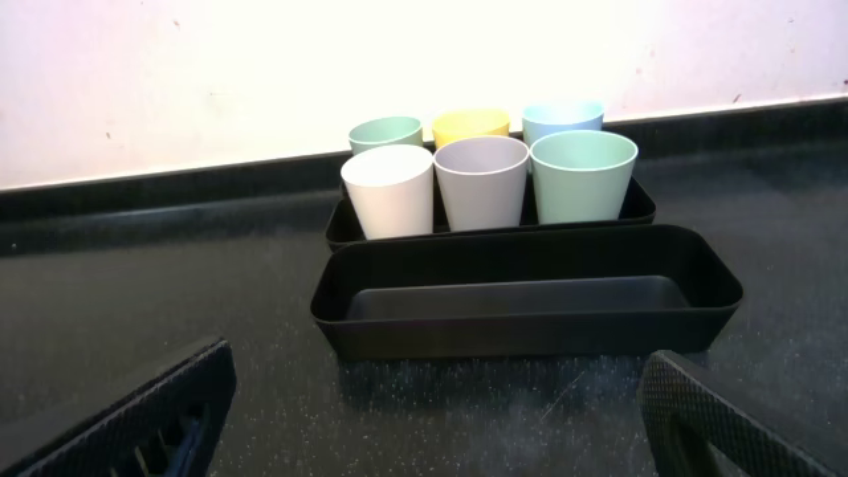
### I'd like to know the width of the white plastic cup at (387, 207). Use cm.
approximately 7.0 cm

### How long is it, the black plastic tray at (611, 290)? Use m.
approximately 0.275 m

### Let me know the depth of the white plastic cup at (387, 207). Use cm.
approximately 34.9 cm

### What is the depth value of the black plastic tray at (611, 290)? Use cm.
approximately 32.6 cm

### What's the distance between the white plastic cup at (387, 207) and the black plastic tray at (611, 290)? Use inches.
approximately 7.3 in

